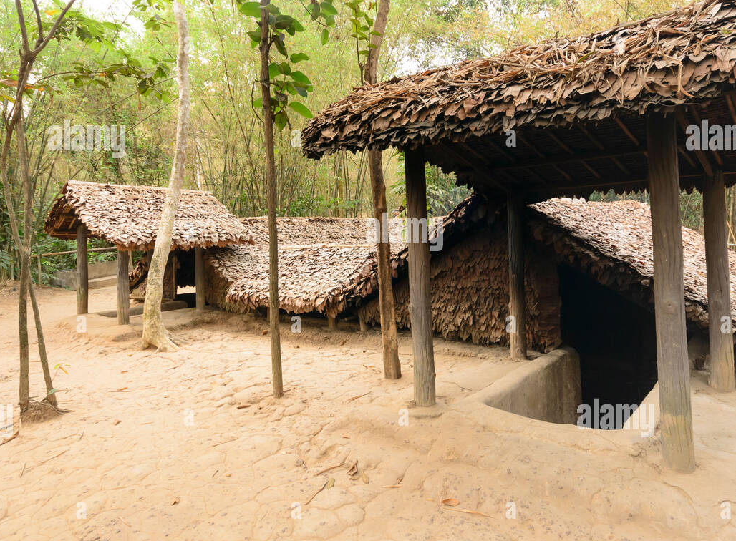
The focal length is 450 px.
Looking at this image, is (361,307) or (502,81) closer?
(502,81)

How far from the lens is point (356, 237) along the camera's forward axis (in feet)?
35.9

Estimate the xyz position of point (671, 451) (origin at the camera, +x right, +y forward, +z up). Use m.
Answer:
(1.78, 2.52, -1.06)

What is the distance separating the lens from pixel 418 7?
37.5ft

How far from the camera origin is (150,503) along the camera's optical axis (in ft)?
8.90

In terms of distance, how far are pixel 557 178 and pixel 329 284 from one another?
361cm

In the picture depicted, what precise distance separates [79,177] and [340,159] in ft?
27.6

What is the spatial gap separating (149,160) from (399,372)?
12212mm

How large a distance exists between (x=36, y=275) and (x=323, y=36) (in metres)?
12.9

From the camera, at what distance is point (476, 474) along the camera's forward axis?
2.74 meters

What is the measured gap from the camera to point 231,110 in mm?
10890

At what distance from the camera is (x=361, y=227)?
11.2 m

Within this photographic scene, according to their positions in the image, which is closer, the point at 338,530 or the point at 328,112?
the point at 338,530

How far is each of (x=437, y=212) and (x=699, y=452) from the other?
33.8 ft

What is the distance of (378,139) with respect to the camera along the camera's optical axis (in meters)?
3.16

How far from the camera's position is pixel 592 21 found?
27.1ft

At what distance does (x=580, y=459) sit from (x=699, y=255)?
5.26 meters

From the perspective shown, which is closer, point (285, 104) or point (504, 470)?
point (504, 470)

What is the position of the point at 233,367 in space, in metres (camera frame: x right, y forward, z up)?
(-1.63, 5.70, -1.19)

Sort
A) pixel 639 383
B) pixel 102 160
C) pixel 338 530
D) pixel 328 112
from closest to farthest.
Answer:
pixel 338 530 < pixel 328 112 < pixel 639 383 < pixel 102 160

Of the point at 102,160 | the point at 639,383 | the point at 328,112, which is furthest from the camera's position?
the point at 102,160

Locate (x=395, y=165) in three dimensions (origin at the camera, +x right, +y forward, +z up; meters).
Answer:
(1.24, 19.59, 4.58)

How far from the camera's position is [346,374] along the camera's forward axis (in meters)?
4.97
